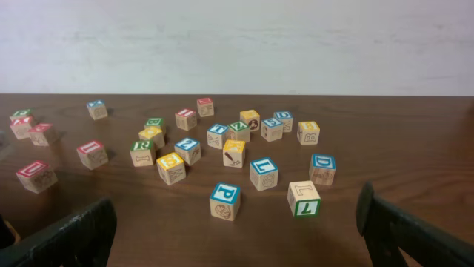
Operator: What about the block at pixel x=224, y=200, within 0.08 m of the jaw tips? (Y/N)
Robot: N.
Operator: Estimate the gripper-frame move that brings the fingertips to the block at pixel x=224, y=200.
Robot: Left 0.013 m, then down 0.117 m, then forward 0.150 m.
